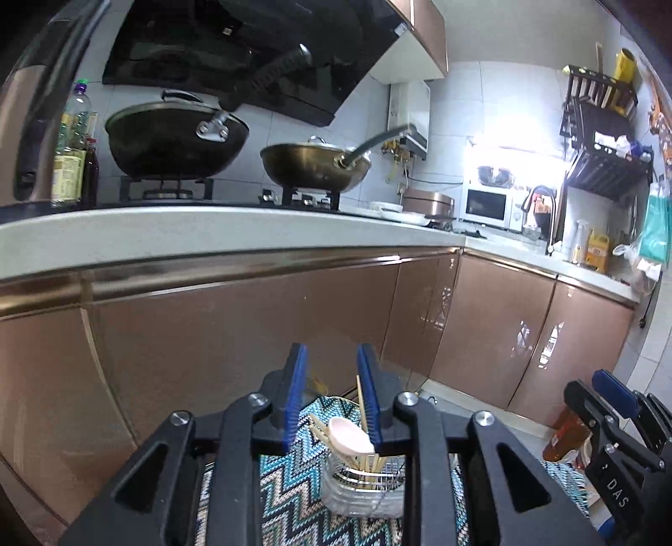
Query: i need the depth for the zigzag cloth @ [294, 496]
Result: 25.5 cm
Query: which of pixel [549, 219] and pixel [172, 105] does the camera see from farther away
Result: pixel [549, 219]
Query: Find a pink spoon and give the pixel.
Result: [349, 435]
